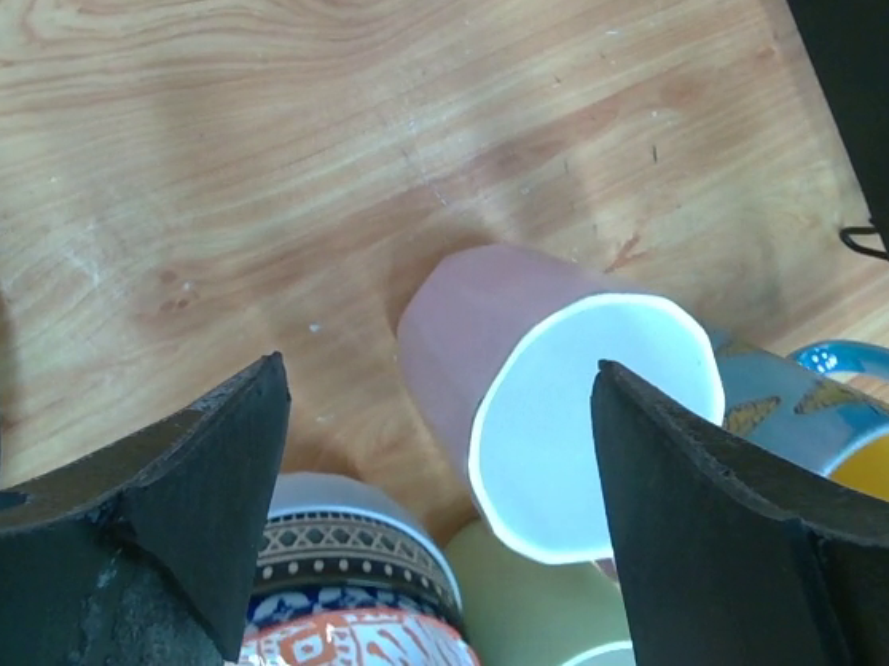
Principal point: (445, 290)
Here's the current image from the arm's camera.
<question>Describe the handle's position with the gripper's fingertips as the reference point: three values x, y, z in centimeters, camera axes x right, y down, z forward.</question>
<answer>(18.7, 1.5, 18.2)</answer>
